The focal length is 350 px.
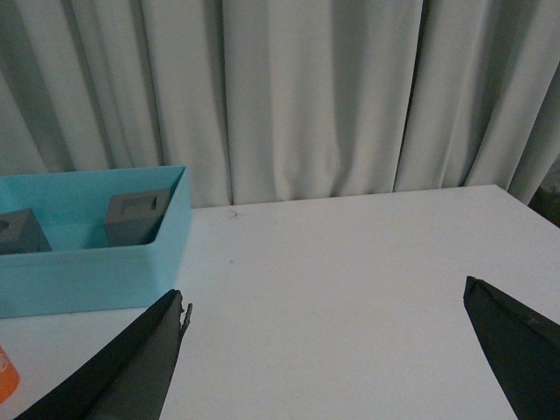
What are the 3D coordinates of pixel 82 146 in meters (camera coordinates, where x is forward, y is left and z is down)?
(0.582, 0.330, -0.106)

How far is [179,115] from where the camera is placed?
0.577 metres

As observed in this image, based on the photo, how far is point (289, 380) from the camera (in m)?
0.367

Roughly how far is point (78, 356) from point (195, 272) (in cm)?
17.9

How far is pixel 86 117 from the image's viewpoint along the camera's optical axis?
0.563 metres

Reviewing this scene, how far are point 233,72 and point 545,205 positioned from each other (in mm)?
650

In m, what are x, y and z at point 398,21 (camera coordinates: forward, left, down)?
(0.518, -0.176, -0.280)

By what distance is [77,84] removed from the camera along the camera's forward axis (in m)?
0.535

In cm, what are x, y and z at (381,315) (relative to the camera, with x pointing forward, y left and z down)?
(44.0, -12.8, 13.4)

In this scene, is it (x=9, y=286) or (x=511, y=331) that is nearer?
(x=511, y=331)

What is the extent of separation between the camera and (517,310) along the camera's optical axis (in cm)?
8.1

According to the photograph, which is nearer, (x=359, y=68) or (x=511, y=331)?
(x=511, y=331)

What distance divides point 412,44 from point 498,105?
0.700 ft

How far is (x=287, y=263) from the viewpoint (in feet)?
1.750

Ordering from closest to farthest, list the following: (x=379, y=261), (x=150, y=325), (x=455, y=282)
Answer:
(x=150, y=325), (x=455, y=282), (x=379, y=261)

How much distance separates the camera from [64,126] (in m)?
0.557

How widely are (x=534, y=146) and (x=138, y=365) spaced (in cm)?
80.7

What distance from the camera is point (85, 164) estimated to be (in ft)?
1.971

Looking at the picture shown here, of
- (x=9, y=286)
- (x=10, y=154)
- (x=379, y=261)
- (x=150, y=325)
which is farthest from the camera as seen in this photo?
(x=10, y=154)

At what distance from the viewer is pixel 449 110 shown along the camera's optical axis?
23.87 inches

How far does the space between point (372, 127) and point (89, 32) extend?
0.464 metres

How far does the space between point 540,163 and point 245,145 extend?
0.568 metres

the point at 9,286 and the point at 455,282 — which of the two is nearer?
the point at 9,286
